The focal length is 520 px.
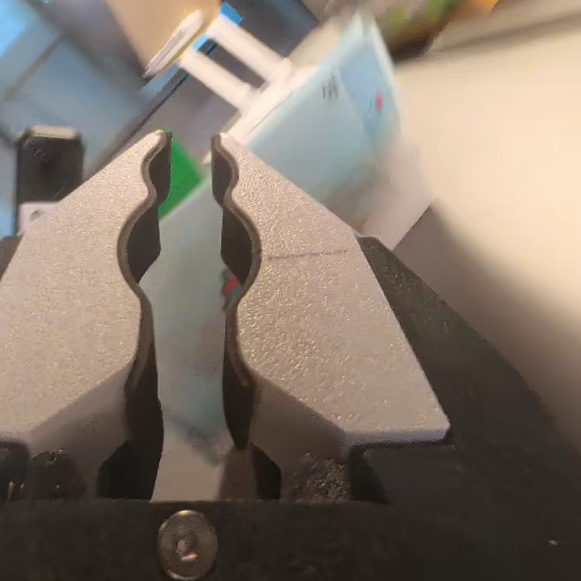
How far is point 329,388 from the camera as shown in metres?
0.075

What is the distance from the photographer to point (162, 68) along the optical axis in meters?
0.703

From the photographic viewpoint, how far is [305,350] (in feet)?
0.259

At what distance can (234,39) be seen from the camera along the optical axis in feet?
2.028
